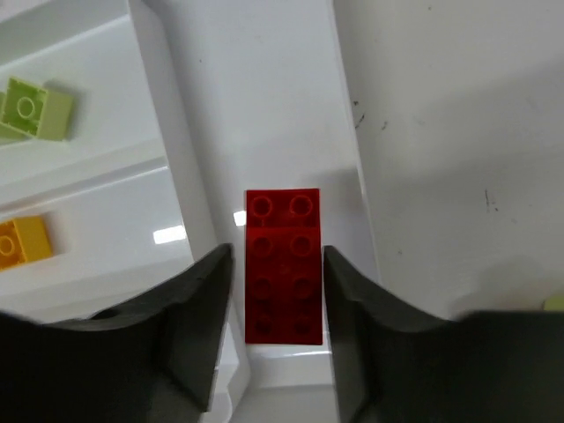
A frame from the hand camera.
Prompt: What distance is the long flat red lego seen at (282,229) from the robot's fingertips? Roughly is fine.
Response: 19 millimeters in a straight line.

